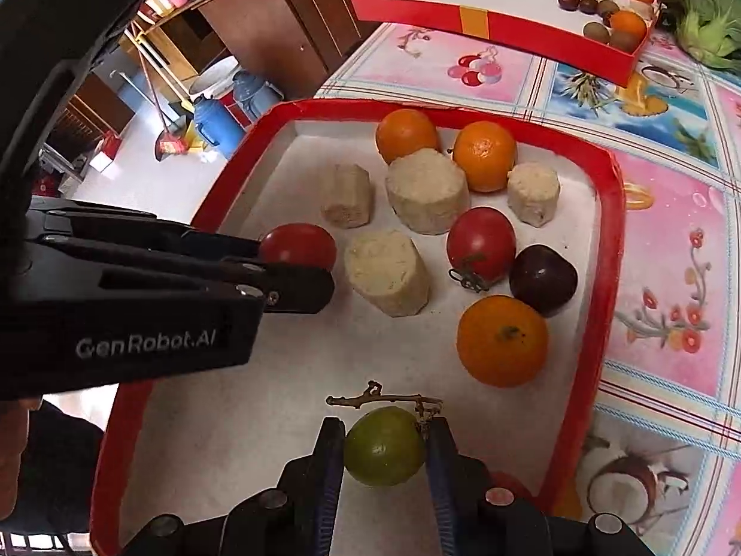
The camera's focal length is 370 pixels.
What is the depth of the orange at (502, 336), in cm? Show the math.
Actual size ≈ 3.3 cm
Edges: (497, 386), (507, 296)
Size in pixels = √((507 - 497)² + (386 - 296)²) = 91 px
Distance = focal length · actual size / size in pixels = 370 · 3.3 / 91 = 13.4 cm
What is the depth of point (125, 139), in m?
2.211
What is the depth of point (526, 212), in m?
0.153
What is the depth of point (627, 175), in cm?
16.0
